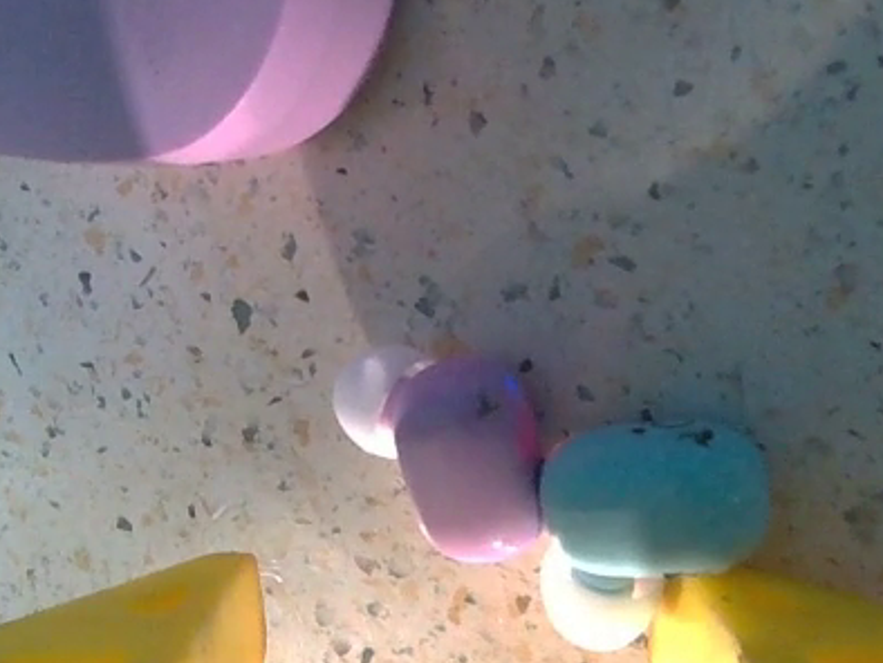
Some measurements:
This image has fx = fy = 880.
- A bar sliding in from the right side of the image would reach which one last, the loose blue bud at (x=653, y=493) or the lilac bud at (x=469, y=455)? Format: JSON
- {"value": "the lilac bud"}
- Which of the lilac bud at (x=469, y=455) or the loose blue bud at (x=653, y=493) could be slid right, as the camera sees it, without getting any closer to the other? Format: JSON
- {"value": "the loose blue bud"}
